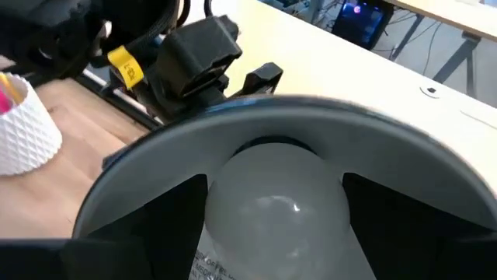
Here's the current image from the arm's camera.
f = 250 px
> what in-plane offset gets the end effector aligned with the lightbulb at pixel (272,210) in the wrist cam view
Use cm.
left by 0.4 centimetres, down by 0.0 centimetres
